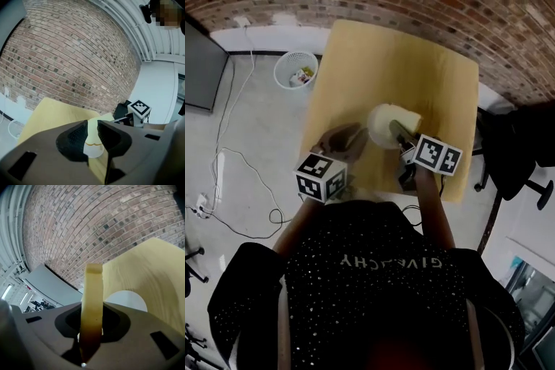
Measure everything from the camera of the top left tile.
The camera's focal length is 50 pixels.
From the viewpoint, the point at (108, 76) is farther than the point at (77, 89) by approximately 161 millimeters.
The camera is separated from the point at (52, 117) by 261 millimeters.
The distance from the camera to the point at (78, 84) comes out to 702 millimeters.
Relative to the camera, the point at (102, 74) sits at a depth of 813 millimeters.
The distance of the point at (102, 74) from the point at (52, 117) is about 789 millimeters.
